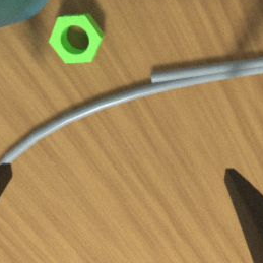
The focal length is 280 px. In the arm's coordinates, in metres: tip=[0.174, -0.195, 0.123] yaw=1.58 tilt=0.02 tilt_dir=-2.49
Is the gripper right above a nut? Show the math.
Nut: pixel (64, 44)
Spot straight below the gripper: (126, 123)
Error right in the image ≈ -0.035 m
Error up in the image ≈ 0.055 m
Image right, in the arm's axes = (cos(yaw), sin(yaw)) = (cos(1.58), sin(1.58)) = (-0.009, 1.000)
Image up, in the arm's axes = (-sin(yaw), cos(yaw)) = (-1.000, -0.009)
Move = error right × image right + error up × image up = -0.035 × (-0.009, 1.000) + 0.055 × (-1.000, -0.009) = (-0.055, -0.035) m
New position = tip + move = (0.174, -0.195) + (-0.055, -0.035) = (0.119, -0.230) m
Distance to move = √((-0.055)² + (-0.035)²) = 0.065 m
Lined up (within 0.02 m)? 0.065 ≥ 0.02, so no
